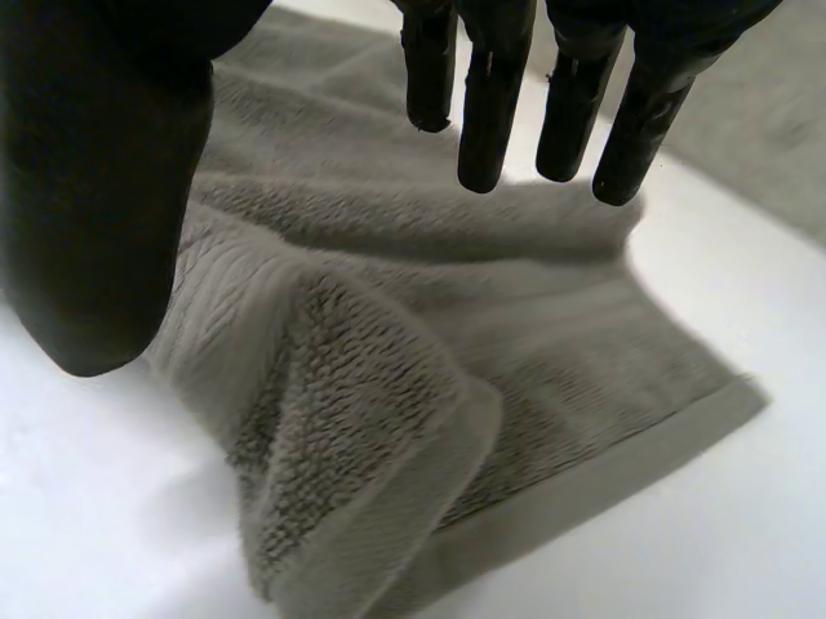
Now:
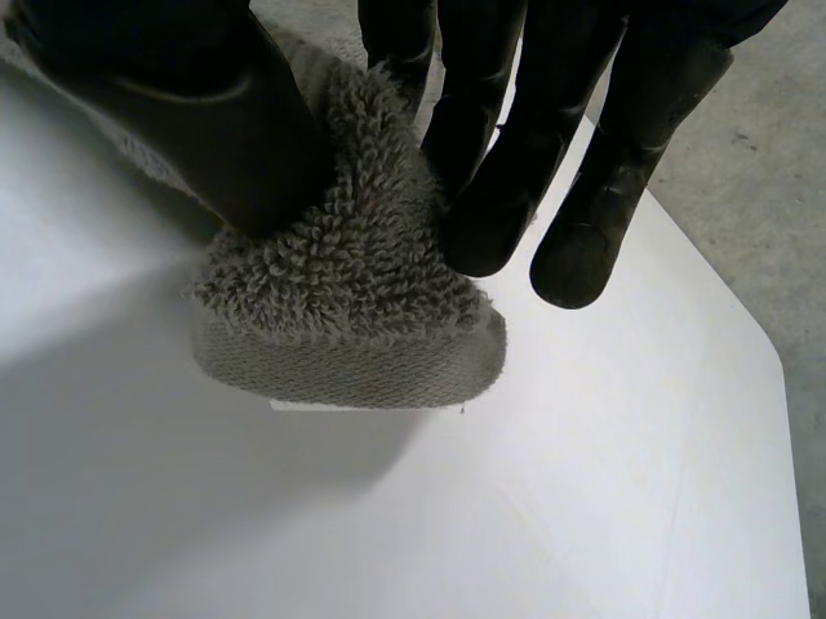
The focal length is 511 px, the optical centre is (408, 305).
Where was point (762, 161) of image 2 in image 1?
out of view
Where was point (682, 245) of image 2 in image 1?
out of view
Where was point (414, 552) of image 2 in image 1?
out of view
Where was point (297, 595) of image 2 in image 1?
out of view
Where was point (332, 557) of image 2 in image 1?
out of view
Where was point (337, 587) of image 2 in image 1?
out of view
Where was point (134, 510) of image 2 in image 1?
out of view
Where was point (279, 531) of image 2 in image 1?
out of view
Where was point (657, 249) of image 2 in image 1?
out of view
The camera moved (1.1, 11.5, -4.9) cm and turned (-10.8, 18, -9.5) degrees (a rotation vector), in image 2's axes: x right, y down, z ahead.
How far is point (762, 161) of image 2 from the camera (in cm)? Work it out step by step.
Match in image 1: out of view, so can't triangulate
Depth ~ 55.7 cm
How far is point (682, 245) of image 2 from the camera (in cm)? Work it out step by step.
Match in image 1: out of view, so can't triangulate
Depth ~ 57.2 cm
